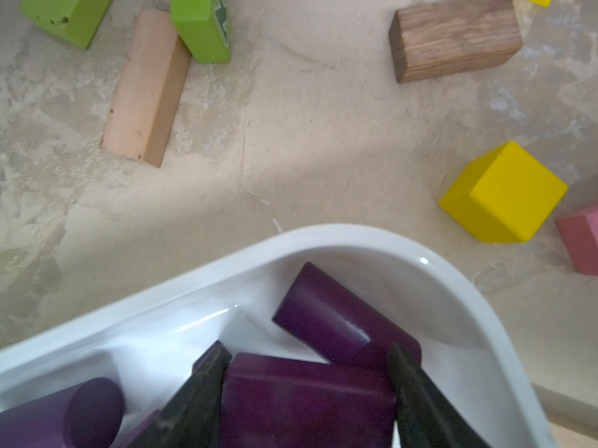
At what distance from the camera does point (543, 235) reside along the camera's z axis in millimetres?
130

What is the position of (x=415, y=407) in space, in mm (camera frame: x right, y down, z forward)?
(31, 46, 67)

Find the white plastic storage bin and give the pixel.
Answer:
(185,286)

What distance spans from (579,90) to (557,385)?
0.491ft

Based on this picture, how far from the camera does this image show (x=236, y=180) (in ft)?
0.47

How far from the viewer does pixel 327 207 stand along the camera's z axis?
0.454ft

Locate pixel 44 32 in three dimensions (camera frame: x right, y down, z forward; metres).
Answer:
(-0.154, -0.109, 0.158)

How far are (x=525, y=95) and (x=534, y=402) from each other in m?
0.15

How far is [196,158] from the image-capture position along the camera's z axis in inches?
5.74

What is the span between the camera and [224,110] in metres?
0.15

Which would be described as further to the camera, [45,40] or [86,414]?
[45,40]

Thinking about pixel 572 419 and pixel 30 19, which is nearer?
pixel 572 419

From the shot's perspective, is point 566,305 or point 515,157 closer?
point 515,157

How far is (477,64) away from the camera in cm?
13.3

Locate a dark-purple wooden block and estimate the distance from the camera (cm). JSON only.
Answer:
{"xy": [303, 404], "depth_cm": 7.9}

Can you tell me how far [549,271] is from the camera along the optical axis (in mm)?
128

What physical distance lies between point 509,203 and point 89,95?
0.23 metres

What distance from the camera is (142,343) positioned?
0.14 metres

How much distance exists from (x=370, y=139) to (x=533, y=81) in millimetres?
98
